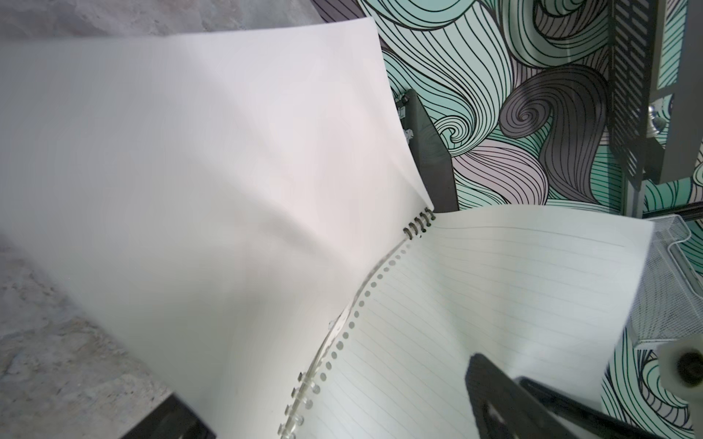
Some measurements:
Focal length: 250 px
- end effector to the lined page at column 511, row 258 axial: 0.081 metres
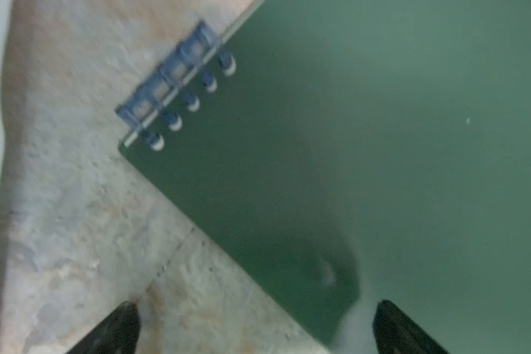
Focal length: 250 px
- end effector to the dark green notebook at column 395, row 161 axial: 0.039 metres
